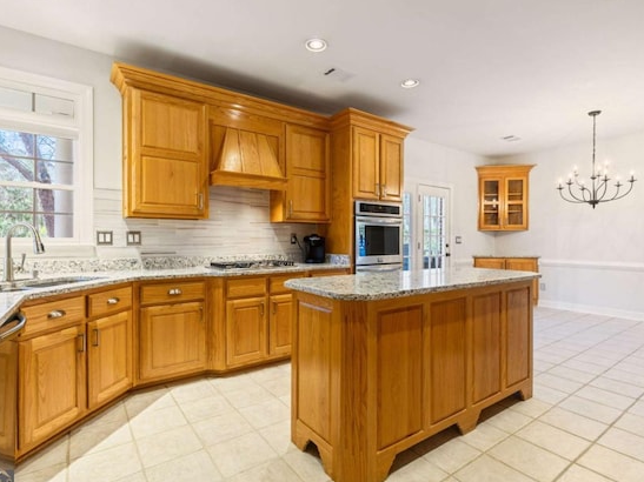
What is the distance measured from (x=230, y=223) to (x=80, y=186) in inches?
50.5

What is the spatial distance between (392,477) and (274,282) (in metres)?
1.79

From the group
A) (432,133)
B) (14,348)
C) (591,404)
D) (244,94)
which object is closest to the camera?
(14,348)

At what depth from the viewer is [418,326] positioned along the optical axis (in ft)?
6.15

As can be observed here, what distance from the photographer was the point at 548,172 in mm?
5980

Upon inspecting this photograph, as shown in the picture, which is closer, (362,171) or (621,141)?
(362,171)

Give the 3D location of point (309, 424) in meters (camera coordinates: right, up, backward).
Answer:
(-0.07, -1.00, -1.89)

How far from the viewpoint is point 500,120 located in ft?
15.0

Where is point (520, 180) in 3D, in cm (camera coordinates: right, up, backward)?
(344, 105, -618)

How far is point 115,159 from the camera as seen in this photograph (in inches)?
115

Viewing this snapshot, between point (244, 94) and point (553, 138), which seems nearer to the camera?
point (244, 94)

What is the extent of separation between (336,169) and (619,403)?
10.0 ft

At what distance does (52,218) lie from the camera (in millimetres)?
2792

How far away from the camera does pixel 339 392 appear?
1.68m

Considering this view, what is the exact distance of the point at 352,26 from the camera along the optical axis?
2547 millimetres

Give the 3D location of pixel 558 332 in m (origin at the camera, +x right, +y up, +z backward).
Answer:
(2.95, -1.14, -4.44)

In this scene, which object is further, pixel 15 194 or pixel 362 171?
pixel 362 171

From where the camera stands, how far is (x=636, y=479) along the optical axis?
5.69 feet

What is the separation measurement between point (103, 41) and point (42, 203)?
136cm

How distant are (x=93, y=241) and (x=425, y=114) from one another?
3.82 m

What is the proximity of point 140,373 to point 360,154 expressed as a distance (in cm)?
286

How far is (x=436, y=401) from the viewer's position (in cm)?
198

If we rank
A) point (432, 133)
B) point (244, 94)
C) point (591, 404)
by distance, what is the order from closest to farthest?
point (591, 404), point (244, 94), point (432, 133)
